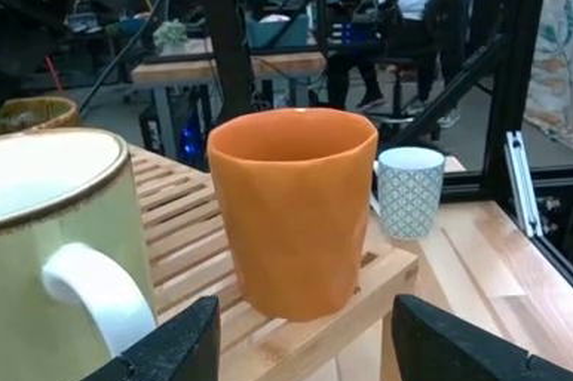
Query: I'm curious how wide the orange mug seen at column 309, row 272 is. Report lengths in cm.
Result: 7.7 centimetres, roughly.
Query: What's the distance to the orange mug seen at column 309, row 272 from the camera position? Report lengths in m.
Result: Its depth is about 0.251 metres.
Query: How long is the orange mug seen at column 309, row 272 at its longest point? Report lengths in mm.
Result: Probably 120 millimetres.
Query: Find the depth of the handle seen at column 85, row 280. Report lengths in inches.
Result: I'd say 5.3 inches.
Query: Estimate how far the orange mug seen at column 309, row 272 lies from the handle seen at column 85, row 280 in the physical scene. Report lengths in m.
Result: The distance is about 0.137 metres.
